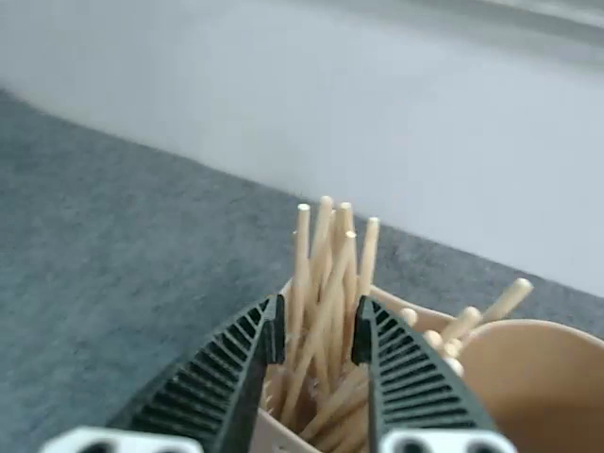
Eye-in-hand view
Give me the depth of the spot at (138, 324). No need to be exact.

330 millimeters.

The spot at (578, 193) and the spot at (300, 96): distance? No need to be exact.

274 millimeters.

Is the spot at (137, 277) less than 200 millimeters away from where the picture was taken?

No.

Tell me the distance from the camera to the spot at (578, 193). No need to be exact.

381 millimeters.

